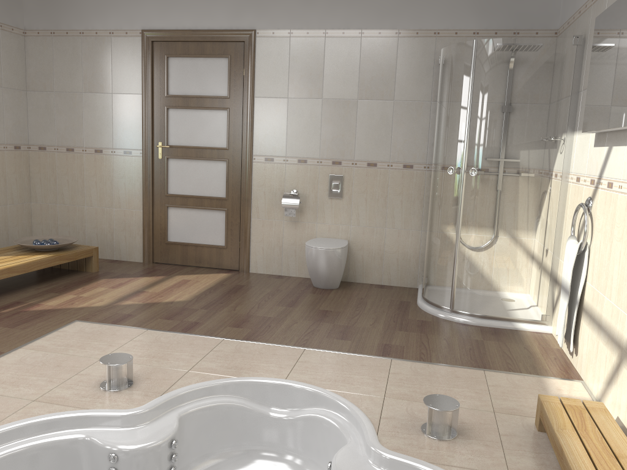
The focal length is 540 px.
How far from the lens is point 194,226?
507 centimetres

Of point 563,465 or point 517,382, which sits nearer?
point 563,465

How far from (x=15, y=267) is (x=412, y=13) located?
11.8ft

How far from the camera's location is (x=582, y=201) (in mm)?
3152

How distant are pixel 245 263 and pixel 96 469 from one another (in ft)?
9.36

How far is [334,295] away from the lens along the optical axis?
4.34m

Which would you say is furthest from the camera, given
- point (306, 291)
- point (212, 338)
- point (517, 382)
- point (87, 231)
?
point (87, 231)

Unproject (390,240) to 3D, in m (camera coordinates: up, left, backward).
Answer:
(-0.05, -0.67, -4.67)

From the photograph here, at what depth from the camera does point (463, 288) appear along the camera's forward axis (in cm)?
377

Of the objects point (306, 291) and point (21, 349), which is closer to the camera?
point (21, 349)

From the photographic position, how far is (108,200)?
17.0 feet

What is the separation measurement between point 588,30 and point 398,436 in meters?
2.69

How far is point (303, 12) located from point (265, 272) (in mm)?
2273

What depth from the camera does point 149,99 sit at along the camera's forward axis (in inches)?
194

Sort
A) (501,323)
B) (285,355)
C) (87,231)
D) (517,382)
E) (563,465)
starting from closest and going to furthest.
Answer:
(563,465) < (517,382) < (285,355) < (501,323) < (87,231)

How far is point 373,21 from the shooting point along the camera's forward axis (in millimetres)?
4441

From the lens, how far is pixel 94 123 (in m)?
5.10

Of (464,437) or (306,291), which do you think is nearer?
(464,437)

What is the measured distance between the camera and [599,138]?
2.92 metres

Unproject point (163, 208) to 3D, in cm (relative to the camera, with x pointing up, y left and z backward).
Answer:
(24, 140, -509)

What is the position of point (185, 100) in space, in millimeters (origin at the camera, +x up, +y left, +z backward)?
(1211, 1156, -4893)

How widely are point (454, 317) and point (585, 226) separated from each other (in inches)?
47.0

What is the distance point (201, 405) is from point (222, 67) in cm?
322
